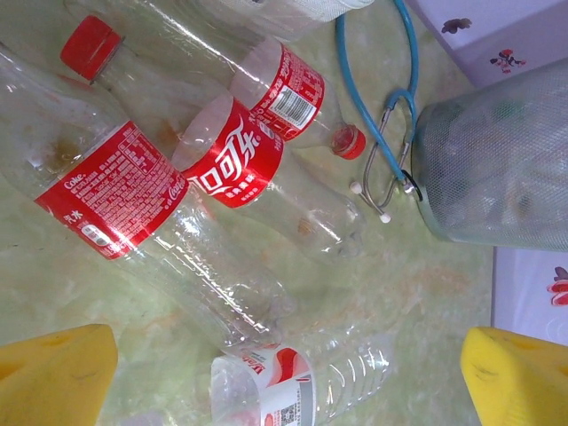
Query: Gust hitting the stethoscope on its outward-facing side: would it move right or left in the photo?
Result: left
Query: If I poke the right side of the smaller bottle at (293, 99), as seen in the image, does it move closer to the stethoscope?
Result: no
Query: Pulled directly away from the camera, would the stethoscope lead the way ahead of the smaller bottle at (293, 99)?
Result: yes
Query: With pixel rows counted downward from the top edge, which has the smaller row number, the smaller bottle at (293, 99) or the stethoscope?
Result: the smaller bottle
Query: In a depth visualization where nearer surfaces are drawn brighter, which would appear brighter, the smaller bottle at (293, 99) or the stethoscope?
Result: the smaller bottle
